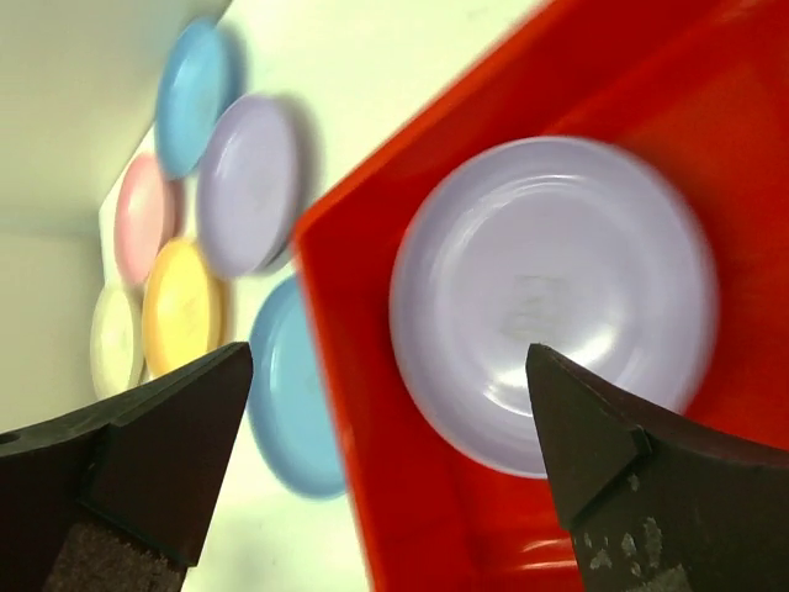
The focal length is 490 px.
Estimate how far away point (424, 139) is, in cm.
29.1
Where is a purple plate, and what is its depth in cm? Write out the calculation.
Position in the image: (555, 241)
Edges: (400, 369), (697, 226)
Apparent size = √((697 - 400)² + (369 - 226)²) = 330 px
Physical size ≈ 19.3 cm
Distance from the camera = focal length · physical size / apparent size = 490 · 19.3 / 330 = 28.7 cm
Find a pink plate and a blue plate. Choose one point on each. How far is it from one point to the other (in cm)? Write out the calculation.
Pink plate: at (146, 209), depth ≈ 73.6 cm
Blue plate: at (291, 422), depth ≈ 47.0 cm
Gap across the image ≈ 38.3 cm
Depth gap = 73.6 - 47.0 = 26.6 cm
Distance = √(gap across the image² + depth gap²) = √(38.3² + 26.6²) = 46.6 cm
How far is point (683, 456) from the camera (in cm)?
6.5
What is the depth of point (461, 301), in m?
0.328
